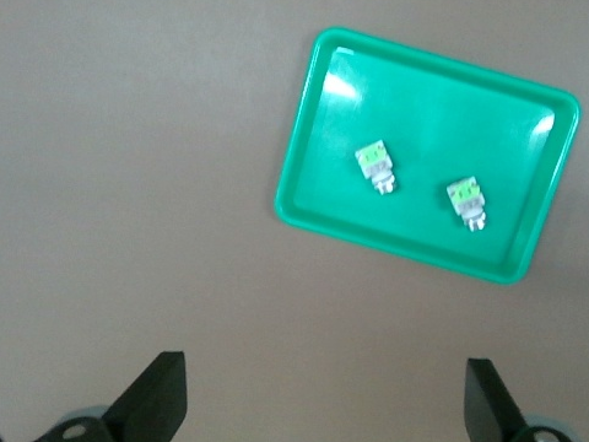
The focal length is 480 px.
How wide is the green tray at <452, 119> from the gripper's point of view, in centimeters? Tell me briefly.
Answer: The green tray at <452, 119> is roughly 34 cm across.
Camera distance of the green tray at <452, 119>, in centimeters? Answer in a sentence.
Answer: The camera's distance to the green tray at <452, 119> comes out to 61 cm.
